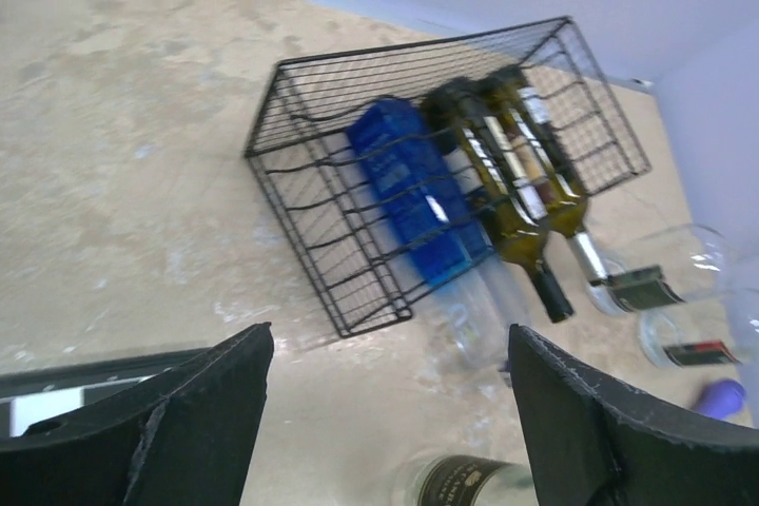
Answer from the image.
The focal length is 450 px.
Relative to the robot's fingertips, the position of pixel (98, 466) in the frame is lower.
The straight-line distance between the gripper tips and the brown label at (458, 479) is 25.6 cm.
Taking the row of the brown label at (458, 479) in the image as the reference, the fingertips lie above it.
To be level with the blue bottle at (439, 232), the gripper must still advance 22.2 cm.
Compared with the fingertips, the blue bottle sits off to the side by 3.2 cm to the right.
